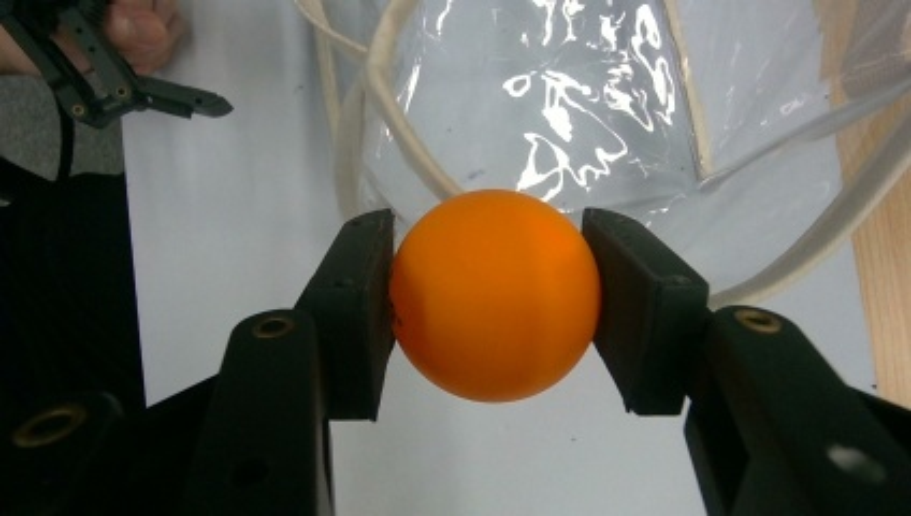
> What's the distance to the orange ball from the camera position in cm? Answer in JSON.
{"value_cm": 8.6}
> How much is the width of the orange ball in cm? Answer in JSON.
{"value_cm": 4.1}
